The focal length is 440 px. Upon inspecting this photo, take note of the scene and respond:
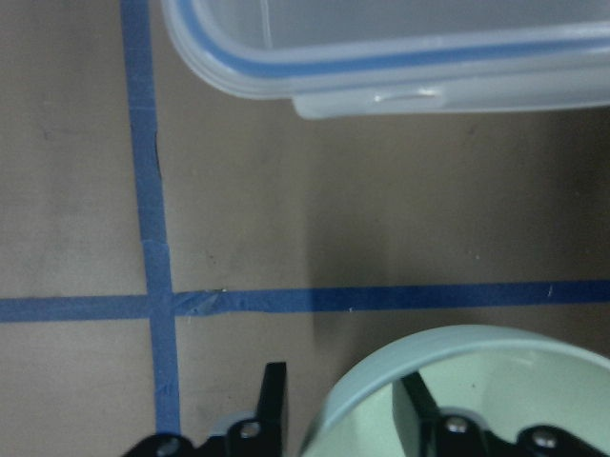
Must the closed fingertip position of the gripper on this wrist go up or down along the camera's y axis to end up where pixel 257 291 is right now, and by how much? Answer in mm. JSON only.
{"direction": "up", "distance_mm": 32}

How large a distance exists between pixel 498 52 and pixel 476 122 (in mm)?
82

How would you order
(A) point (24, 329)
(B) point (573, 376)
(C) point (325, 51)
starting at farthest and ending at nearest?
(A) point (24, 329) → (B) point (573, 376) → (C) point (325, 51)

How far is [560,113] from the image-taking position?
0.562ft

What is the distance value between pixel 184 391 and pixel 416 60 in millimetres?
158

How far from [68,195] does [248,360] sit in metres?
0.10

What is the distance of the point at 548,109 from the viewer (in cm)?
17.1

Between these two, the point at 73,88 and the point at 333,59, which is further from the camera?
the point at 73,88

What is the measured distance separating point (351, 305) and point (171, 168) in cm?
9.0

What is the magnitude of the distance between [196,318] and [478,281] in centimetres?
11.6

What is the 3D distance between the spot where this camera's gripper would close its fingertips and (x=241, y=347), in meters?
0.05

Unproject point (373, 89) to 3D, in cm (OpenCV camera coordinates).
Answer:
(1.4, -3.0, 9.6)

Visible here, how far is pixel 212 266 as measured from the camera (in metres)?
0.18

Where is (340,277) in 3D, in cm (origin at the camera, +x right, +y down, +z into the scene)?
(1.4, 2.0, 18.0)

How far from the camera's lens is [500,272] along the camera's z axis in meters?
0.18

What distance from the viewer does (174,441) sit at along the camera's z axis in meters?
0.10

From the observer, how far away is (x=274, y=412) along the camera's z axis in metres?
0.12

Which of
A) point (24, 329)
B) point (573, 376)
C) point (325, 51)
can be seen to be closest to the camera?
point (325, 51)

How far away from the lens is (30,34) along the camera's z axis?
0.16 m

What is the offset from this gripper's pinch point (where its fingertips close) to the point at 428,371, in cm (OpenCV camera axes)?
(3.7, 0.0, 2.0)

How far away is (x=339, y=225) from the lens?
17.6cm

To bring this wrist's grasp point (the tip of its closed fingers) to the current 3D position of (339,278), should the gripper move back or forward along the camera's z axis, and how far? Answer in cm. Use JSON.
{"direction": "forward", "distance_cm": 2.0}

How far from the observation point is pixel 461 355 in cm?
17.0

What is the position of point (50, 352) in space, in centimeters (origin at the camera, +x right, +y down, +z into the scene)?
(-10.5, 5.1, 18.1)

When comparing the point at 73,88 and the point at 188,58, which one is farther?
the point at 73,88

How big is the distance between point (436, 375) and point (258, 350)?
7.3cm
